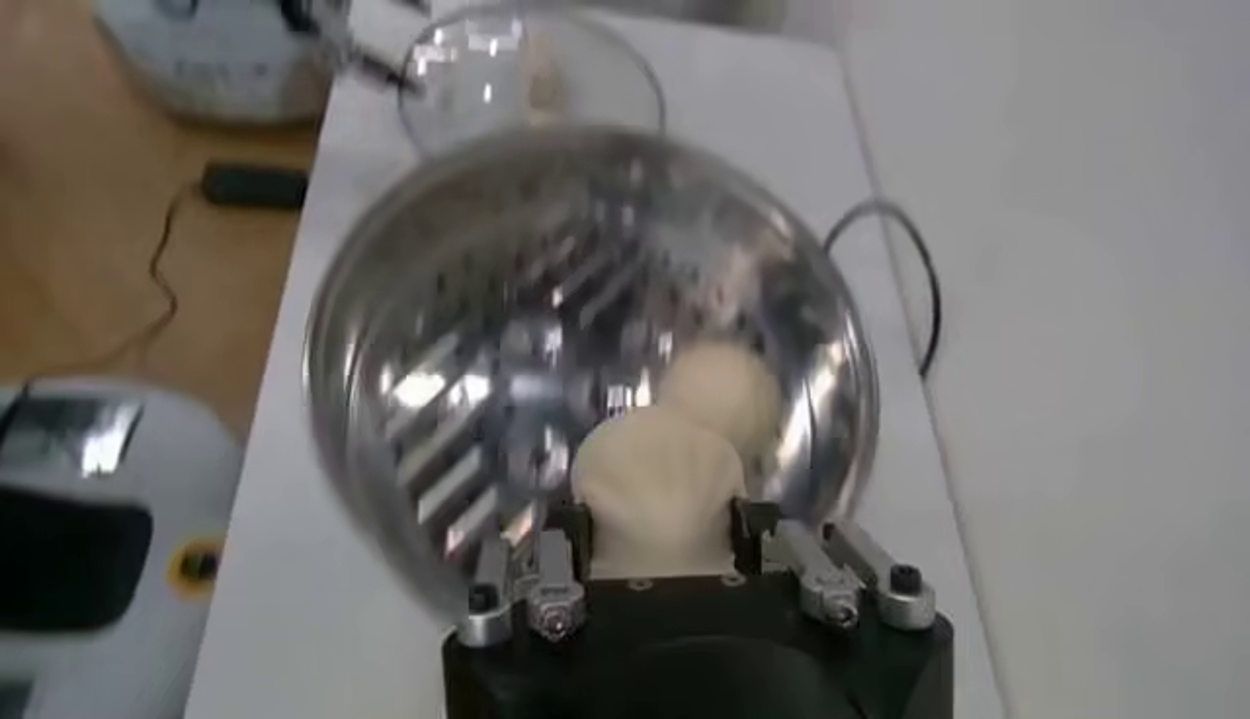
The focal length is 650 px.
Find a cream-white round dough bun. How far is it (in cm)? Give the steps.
Pixel: (717, 383)
Edges: (677, 358), (775, 425)
Size in the image = sqrt((775 - 677)^2 + (425 - 358)^2) = 119 px
True size: about 7.2 cm
Distance = focal length * true size / size in the image = 650 * 7.2 / 119 = 39.3 cm
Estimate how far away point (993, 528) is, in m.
0.551
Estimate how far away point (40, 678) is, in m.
0.797
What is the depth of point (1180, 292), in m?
0.398
